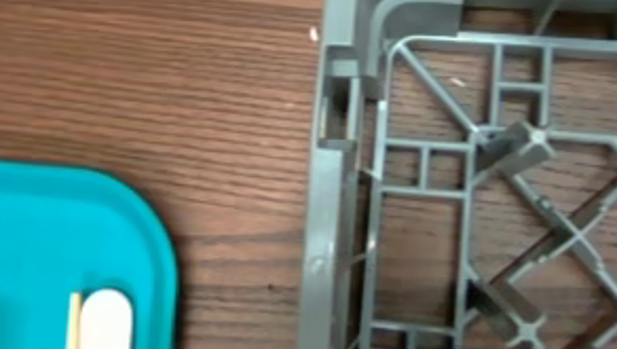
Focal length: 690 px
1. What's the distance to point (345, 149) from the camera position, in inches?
about 7.6 in
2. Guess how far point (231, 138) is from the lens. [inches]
about 11.8 in
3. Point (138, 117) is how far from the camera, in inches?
about 12.1 in
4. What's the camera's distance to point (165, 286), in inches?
about 11.1 in
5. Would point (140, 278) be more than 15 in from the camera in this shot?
no
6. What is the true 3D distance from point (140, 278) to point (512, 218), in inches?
about 6.2 in
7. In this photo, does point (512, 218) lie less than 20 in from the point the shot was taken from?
yes
